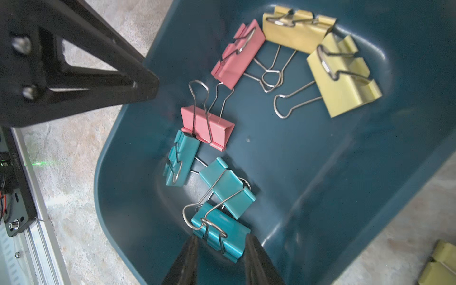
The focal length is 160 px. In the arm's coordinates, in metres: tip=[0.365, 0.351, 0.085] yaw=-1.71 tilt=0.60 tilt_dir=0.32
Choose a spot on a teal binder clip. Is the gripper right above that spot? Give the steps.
Teal binder clip: pixel (227, 231)
Spot straight below the gripper: (238, 216)
Gap right in the image ≈ -0.010 m
Gap up in the image ≈ -0.015 m
Image right, in the arm's axes = (cos(yaw), sin(yaw)) = (cos(-1.71), sin(-1.71)) = (-0.139, -0.990)
Image up, in the arm's axes = (-sin(yaw), cos(yaw)) = (0.990, -0.139)
Move = gap right × image right + gap up × image up = -0.010 × (-0.139, -0.990) + (-0.015) × (0.990, -0.139) = (-0.013, 0.012) m
New position = tip + move = (0.365, 0.351) + (-0.013, 0.012) = (0.352, 0.363) m
Length of the move = √((-0.013)² + 0.012²) = 0.018 m
Lined up (within 0.02 m)? 0.018 < 0.02, so yes
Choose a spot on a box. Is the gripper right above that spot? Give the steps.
Box: pixel (308, 173)
Spot straight below the gripper: (238, 216)
Gap right in the image ≈ 0.059 m
Gap up in the image ≈ 0.036 m
Image right, in the arm's axes = (cos(yaw), sin(yaw)) = (cos(-1.71), sin(-1.71)) = (-0.139, -0.990)
Image up, in the arm's axes = (-sin(yaw), cos(yaw)) = (0.990, -0.139)
Move = gap right × image right + gap up × image up = 0.059 × (-0.139, -0.990) + 0.036 × (0.990, -0.139) = (0.027, -0.063) m
New position = tip + move = (0.365, 0.351) + (0.027, -0.063) = (0.392, 0.288) m
Length of the move = √(0.027² + (-0.063)²) = 0.069 m
Lined up (within 0.02 m)? 0.069 ≥ 0.02, so no
